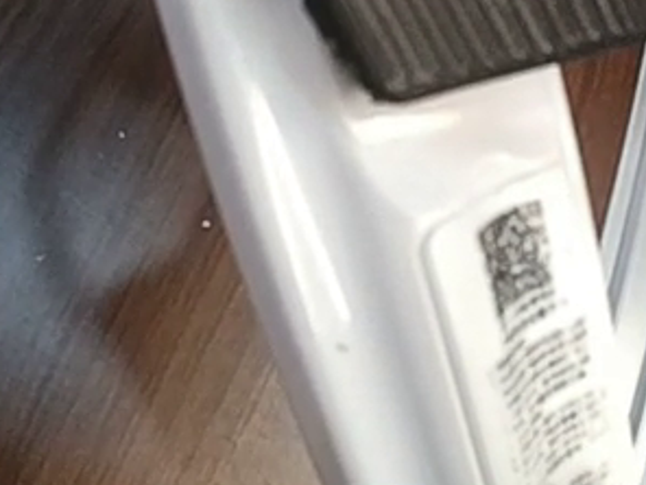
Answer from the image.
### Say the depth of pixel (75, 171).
23.9 cm.

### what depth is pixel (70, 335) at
22.8 cm.

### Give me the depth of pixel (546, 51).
7.1 cm.

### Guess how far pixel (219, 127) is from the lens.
7.1 cm.

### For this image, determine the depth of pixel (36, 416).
21.9 cm.

